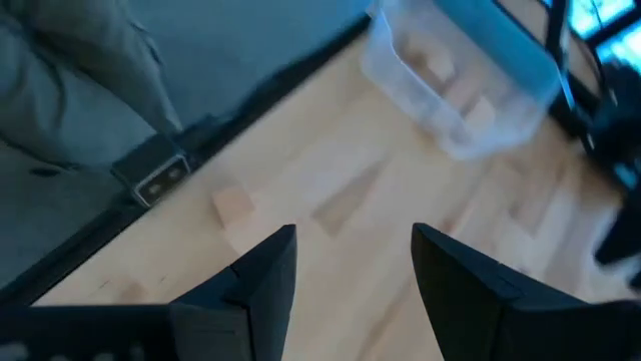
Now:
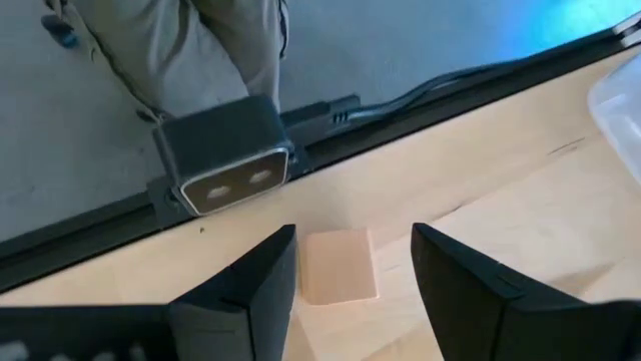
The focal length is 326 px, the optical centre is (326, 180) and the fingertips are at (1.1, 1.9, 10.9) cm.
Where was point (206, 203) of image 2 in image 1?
[150, 196]
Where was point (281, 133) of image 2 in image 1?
[176, 147]
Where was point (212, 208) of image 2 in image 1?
[154, 199]
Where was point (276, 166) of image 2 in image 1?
[181, 166]
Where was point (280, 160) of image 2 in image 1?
[181, 162]
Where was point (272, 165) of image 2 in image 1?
[178, 166]
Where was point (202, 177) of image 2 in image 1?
[145, 182]
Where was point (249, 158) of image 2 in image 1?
[165, 165]
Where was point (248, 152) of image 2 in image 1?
[163, 163]
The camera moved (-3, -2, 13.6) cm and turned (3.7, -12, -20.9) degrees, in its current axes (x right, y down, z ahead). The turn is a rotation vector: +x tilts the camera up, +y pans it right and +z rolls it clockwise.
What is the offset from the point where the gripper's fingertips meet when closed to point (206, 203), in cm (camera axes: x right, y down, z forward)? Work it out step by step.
In image 1: (150, 196)
Lens distortion: small
Corrected for the turn = (150, 196) rotated by (-3.7, 12, 20.9) degrees = (231, 168)
Disparity in y = 168 - 203 = -35 px
Pixels from centre = 168 - 180 = -12 px
Depth = (focal length * move down - pixels from centre * move ahead) / disparity = (326 * (-2) - (-12) * 13.6) / (-35) = (-652 - (-163.2)) / (-35) = -488.8 / (-35) = 14.0 cm
Right of the camera = (x - centre x) * depth / focal length = (206 - 326) * 14.0 / 326 = -5.2 cm
Down from the camera = (y - centre y) * depth / focal length = (203 - 180) * 14.0 / 326 = 1.0 cm
From the fingertips = (right, down, depth) - fingertips = (-5.2, 1.0, 14.0) - (1.1, 1.9, 10.9) = (-6.3, -0.9, 3.1) cm
Between the fingers? no
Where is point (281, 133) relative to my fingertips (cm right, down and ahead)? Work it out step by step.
In image 1: (176, 147)
Lens distortion: small, but there's too little parallax to triangulate reliably
Depth by eye ≈ 12.5 cm
Right of the camera = (x - centre x) * depth / focal length = (281 - 326) * 12.5 / 326 = -1.7 cm
Down from the camera = (y - centre y) * depth / focal length = (133 - 180) * 12.5 / 326 = -1.8 cm
From the fingertips = (right, down, depth) - fingertips = (-1.7, -1.8, 12.5) - (1.1, 1.9, 10.9) = (-2.8, -3.7, 1.6) cm
Between the fingers? no
